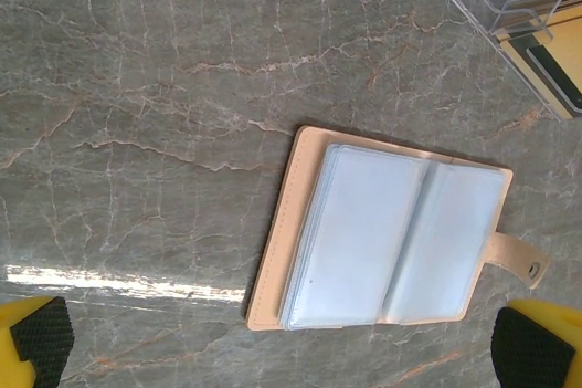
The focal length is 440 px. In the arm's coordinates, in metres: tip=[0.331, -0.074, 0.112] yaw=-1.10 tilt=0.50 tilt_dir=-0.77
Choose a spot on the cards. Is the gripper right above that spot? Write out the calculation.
Cards: at (580, 40)
Where the gripper would land: (170, 179)
Gap right in the image ≈ 0.198 m
Gap up in the image ≈ 0.051 m
Image right, in the arm's axes = (cos(yaw), sin(yaw)) = (cos(-1.10), sin(-1.10)) = (0.454, -0.891)
Image up, in the arm's axes = (-sin(yaw), cos(yaw)) = (0.891, 0.454)
Move = gap right × image right + gap up × image up = 0.198 × (0.454, -0.891) + 0.051 × (0.891, 0.454) = (0.135, -0.153) m
New position = tip + move = (0.331, -0.074) + (0.135, -0.153) = (0.466, -0.227) m
Distance to move = √(0.135² + (-0.153)²) = 0.204 m
Lined up (within 0.02 m)? 0.204 ≥ 0.02, so no
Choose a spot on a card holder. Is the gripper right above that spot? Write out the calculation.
Card holder: at (392, 233)
Where the gripper would land: (170, 179)
Gap right in the image ≈ 0.112 m
Gap up in the image ≈ -0.048 m
Image right, in the arm's axes = (cos(yaw), sin(yaw)) = (cos(-1.10), sin(-1.10)) = (0.454, -0.891)
Image up, in the arm's axes = (-sin(yaw), cos(yaw)) = (0.891, 0.454)
Move = gap right × image right + gap up × image up = 0.112 × (0.454, -0.891) + (-0.048) × (0.891, 0.454) = (0.008, -0.122) m
New position = tip + move = (0.331, -0.074) + (0.008, -0.122) = (0.339, -0.196) m
Distance to move = √(0.008² + (-0.122)²) = 0.122 m
Lined up (within 0.02 m)? 0.122 ≥ 0.02, so no
